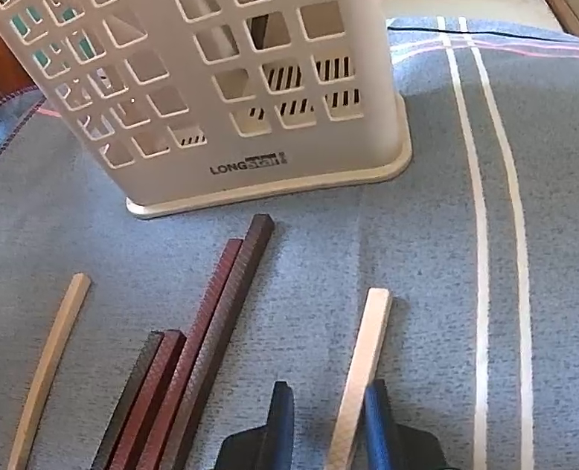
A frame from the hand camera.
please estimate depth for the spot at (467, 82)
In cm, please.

I'd estimate 19.3 cm.

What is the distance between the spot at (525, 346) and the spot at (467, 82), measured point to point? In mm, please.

My estimate is 130 mm.

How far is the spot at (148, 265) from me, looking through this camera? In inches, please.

7.4 in from the camera.

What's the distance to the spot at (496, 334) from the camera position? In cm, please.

It's 12.2 cm away.

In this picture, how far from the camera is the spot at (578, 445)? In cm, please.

Its depth is about 9.3 cm.

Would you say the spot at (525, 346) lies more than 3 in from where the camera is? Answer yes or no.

yes

